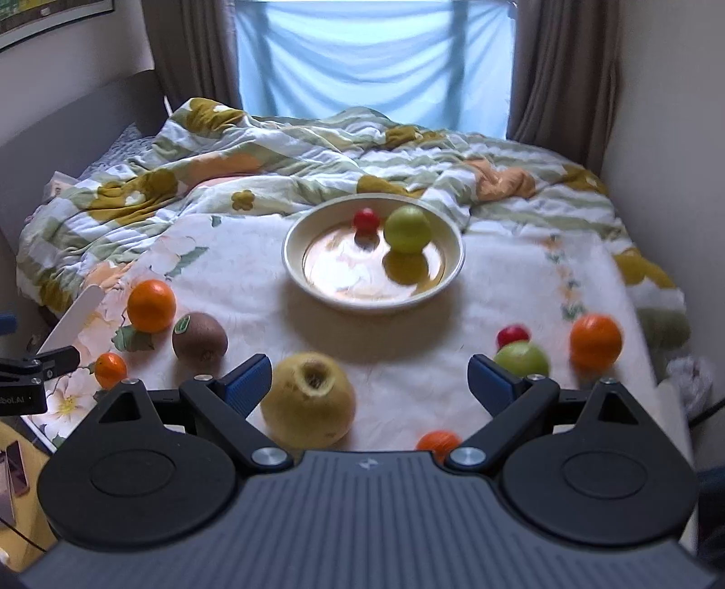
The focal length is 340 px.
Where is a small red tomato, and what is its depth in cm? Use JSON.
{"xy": [512, 334], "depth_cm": 27.9}
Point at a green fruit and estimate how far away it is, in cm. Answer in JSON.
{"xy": [406, 229], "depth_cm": 35.6}
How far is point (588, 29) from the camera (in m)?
0.808
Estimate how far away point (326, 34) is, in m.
1.224
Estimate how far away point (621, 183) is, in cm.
94.2
